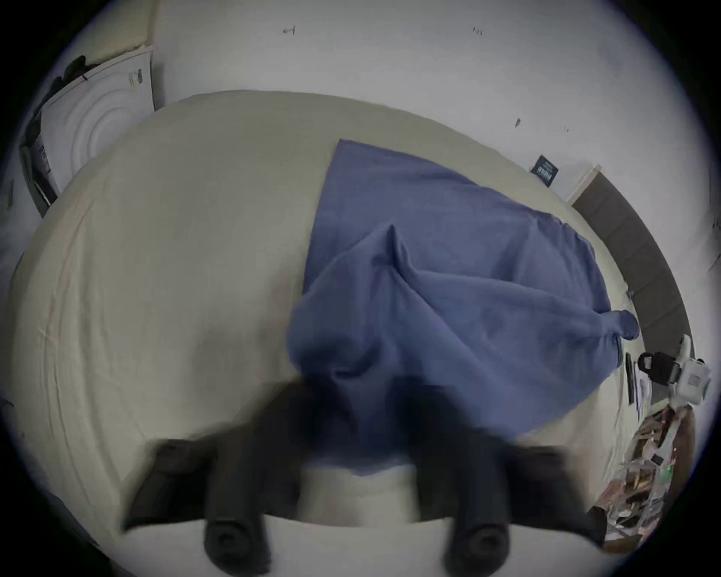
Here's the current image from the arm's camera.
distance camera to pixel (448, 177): 25.7 centimeters.
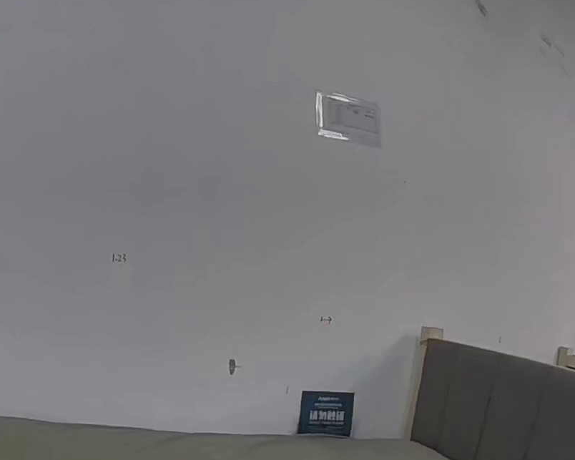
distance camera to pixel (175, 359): 104.6 centimeters.
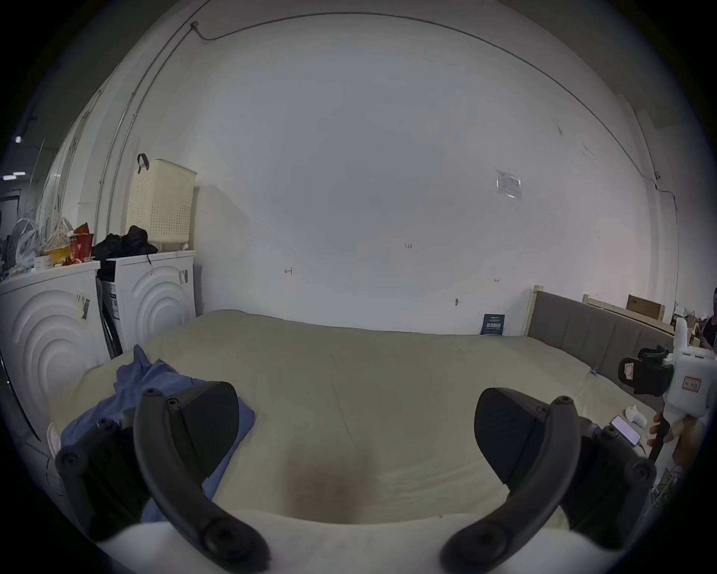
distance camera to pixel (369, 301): 116.1 centimeters.
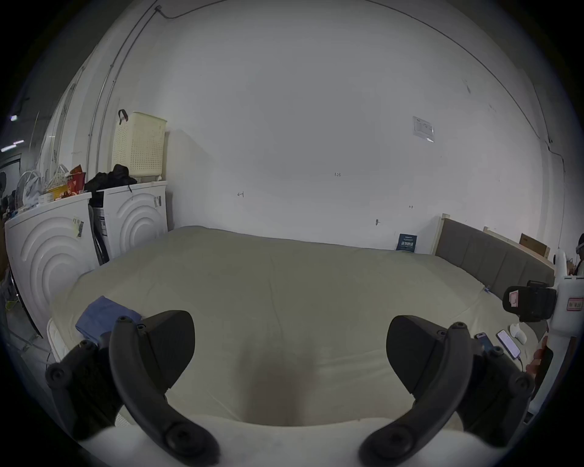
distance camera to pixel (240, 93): 93.5 centimeters.
